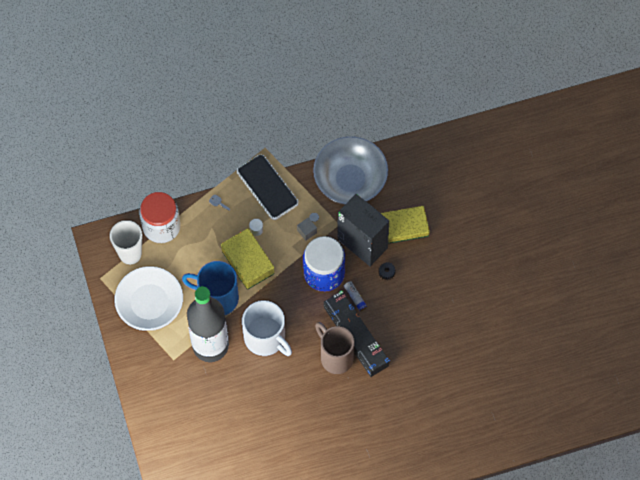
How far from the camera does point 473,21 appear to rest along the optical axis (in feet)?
18.452

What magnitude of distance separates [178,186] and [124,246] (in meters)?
0.990

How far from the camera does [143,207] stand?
4.401m

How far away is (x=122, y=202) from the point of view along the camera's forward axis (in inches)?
213.87

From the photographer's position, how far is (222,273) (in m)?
4.401

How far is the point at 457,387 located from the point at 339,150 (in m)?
0.582

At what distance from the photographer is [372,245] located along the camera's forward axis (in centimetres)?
435.3

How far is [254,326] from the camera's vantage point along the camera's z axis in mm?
4403

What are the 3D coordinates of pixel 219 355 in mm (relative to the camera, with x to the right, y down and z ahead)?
(-207, 238, 4355)

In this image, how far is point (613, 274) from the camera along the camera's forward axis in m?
4.446

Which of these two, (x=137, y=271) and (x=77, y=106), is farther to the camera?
(x=77, y=106)

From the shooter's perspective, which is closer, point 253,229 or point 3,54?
point 253,229

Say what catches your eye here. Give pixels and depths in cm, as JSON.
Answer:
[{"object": "battery", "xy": [355, 296], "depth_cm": 441.2}, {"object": "gear", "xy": [386, 274], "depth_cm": 443.3}]

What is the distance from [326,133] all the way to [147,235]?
1138 mm

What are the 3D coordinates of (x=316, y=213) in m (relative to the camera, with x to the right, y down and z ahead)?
(-0.007, -0.057, 4.500)

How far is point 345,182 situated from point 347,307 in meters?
0.301

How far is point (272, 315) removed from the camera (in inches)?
172.79

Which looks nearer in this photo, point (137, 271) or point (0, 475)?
point (137, 271)
